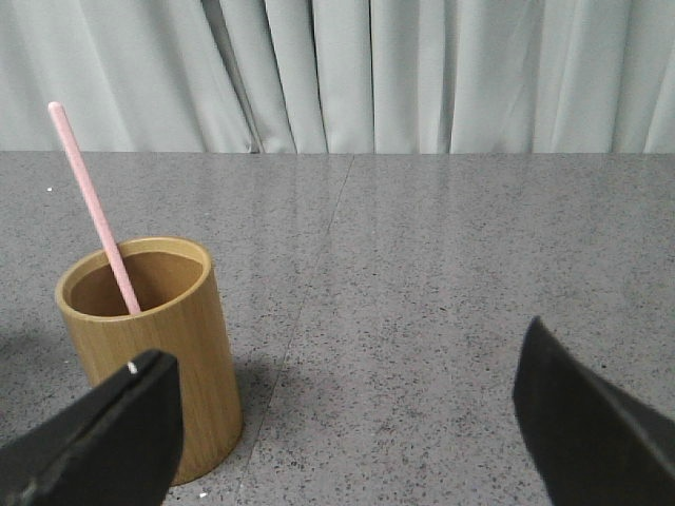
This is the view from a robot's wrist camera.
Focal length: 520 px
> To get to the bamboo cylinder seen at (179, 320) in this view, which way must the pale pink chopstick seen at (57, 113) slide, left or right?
right
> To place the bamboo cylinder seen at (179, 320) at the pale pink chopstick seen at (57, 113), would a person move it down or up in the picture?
up
